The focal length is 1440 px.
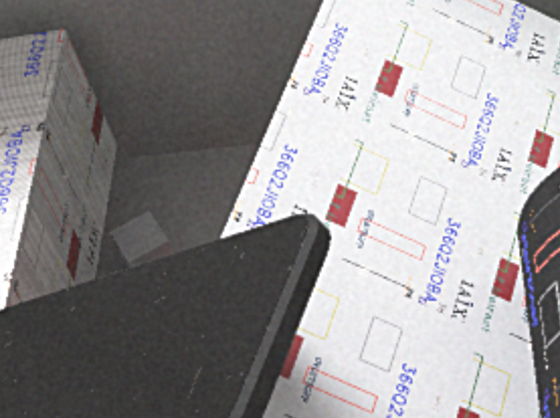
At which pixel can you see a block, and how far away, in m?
(140,241), 0.606 m

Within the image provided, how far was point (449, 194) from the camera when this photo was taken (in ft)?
1.403

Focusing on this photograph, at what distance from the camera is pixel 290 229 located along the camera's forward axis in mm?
359

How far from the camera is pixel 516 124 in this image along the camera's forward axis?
45.0 centimetres

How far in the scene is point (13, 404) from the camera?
39.7cm

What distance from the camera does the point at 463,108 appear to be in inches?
17.63

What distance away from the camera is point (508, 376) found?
1.310ft

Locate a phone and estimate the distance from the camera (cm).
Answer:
(116, 374), 36.9 cm

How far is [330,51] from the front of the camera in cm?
44.4
